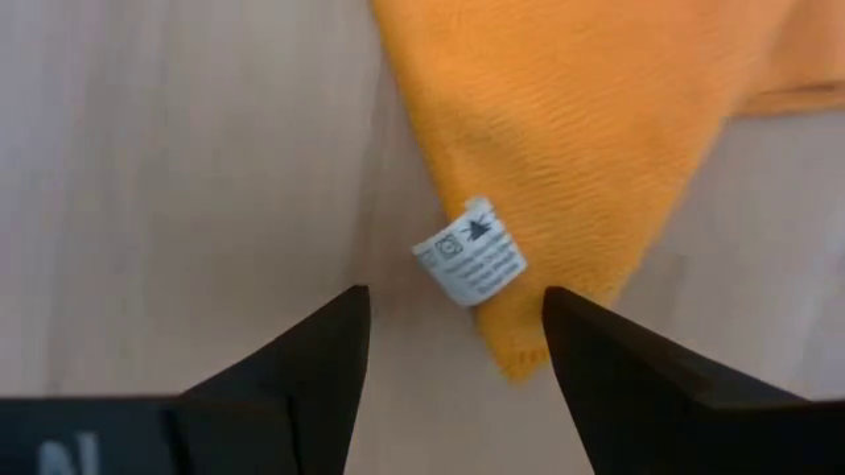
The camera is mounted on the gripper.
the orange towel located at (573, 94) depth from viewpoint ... 0.102 meters
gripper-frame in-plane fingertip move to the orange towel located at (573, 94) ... 0.026 meters to the right, then 0.052 meters up
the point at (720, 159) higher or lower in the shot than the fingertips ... higher
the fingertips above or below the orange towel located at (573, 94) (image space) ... below
